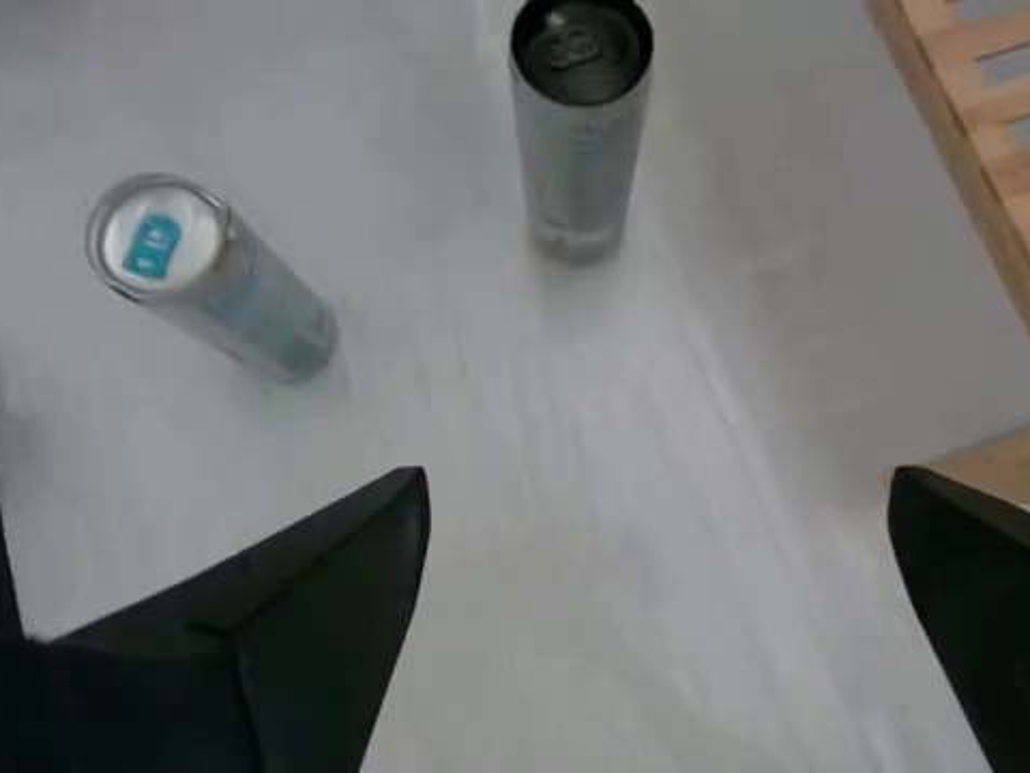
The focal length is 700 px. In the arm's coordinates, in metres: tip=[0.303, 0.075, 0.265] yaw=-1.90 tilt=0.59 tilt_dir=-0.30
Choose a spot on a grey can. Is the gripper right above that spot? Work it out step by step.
Grey can: at (584, 129)
Going straight down, the gripper lands at: (630, 538)
Error right in the image ≈ -0.020 m
Error up in the image ≈ 0.156 m
Image right, in the arm's axes = (cos(yaw), sin(yaw)) = (cos(-1.90), sin(-1.90)) = (-0.323, -0.946)
Image up, in the arm's axes = (-sin(yaw), cos(yaw)) = (0.946, -0.323)
Move = error right * image right + error up * image up = -0.020 * (-0.323, -0.946) + 0.156 * (0.946, -0.323) = (0.154, -0.031) m
Target = tip + move = (0.303, 0.075) + (0.154, -0.031) = (0.457, 0.044) m
Distance to move = sqrt(0.154^2 + (-0.031)^2) = 0.157 m
Lined up (within 0.02 m)? 0.157 >= 0.02, so no
